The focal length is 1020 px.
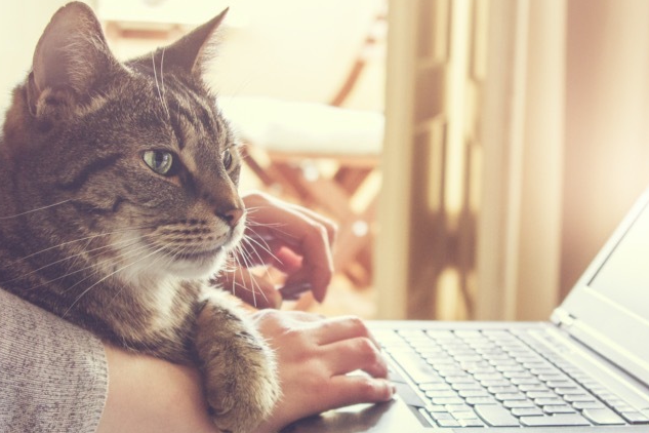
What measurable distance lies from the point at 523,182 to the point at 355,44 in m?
1.95

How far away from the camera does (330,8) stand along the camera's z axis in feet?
12.4

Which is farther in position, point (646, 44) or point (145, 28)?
point (145, 28)

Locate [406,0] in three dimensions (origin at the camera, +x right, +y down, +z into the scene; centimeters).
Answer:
(16, -43, 205)

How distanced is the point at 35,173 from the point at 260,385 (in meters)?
0.26

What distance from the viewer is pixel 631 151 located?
1.87 m

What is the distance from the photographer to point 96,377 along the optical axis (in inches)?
26.9

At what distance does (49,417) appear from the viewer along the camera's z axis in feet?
2.14

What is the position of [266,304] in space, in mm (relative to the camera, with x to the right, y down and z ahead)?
(-60, 90, 1056)

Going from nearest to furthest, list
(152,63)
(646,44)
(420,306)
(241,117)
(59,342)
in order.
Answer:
1. (59,342)
2. (152,63)
3. (646,44)
4. (420,306)
5. (241,117)

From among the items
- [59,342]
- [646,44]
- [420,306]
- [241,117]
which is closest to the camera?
[59,342]

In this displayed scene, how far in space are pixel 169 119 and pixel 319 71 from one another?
9.68 feet

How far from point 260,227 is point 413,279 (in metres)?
1.06

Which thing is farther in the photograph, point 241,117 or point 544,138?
point 241,117

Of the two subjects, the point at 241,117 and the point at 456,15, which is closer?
the point at 456,15

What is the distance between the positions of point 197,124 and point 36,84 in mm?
142

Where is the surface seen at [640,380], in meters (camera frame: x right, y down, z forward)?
(0.27, 0.14, 0.85)

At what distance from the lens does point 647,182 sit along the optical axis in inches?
74.3

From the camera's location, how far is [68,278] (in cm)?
85

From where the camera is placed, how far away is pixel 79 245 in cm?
85

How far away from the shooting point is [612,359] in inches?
36.0

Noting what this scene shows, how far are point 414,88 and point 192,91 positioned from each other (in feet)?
3.86

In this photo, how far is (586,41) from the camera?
1934mm
